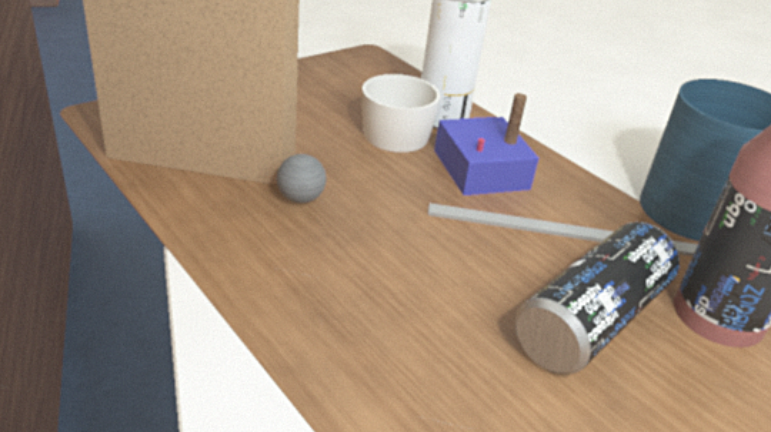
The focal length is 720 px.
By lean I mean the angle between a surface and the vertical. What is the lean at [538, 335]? 0 deg
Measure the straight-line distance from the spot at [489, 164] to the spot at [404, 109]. 92 mm
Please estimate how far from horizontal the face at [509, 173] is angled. 90 deg
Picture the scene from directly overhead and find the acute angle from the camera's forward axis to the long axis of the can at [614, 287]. 39 deg
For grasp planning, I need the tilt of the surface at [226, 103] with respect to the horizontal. 90 deg
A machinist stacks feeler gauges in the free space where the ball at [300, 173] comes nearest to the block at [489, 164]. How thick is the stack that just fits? 119 mm
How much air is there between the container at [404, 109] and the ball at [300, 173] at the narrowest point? 90 mm
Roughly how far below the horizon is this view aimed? 35 deg
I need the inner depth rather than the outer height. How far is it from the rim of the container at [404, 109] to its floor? 44 mm
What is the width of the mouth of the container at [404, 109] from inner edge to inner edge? 67 mm
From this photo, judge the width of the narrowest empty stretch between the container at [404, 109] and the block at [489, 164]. 7 mm
